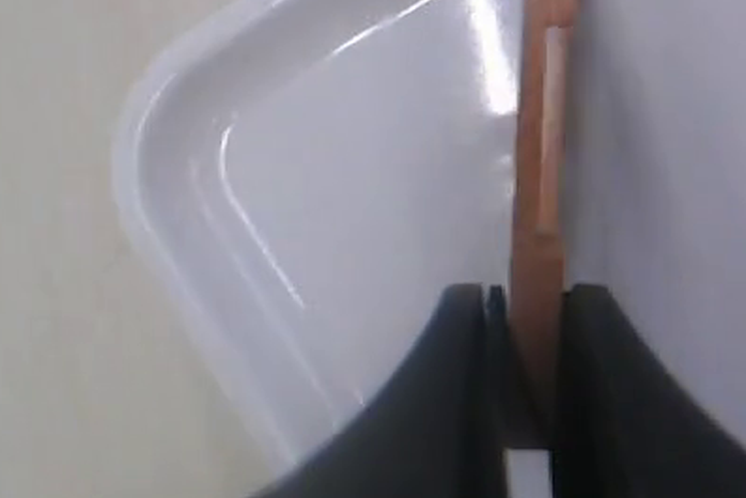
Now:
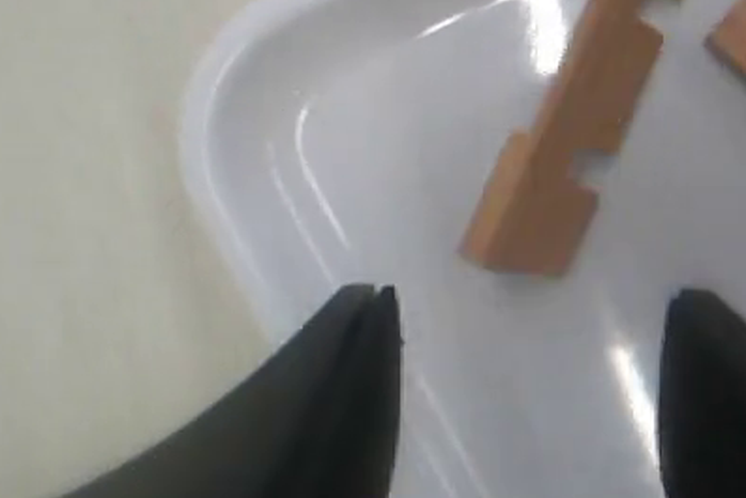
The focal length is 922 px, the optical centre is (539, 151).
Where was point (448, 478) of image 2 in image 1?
hidden
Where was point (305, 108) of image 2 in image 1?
[227, 133]
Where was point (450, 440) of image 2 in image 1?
hidden
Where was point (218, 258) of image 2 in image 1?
[156, 284]
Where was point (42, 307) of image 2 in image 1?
out of view
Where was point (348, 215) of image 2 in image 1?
[272, 230]
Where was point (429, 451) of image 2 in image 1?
hidden
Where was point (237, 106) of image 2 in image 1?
[160, 141]
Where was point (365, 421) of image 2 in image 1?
on the gripper
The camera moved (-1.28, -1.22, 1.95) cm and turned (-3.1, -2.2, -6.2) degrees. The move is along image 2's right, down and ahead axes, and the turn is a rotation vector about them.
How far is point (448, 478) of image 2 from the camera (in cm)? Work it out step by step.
In image 1: hidden, so can't triangulate
Estimated depth ≈ 18.3 cm
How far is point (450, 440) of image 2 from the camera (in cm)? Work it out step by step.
In image 1: hidden, so can't triangulate
Estimated depth ≈ 18.4 cm
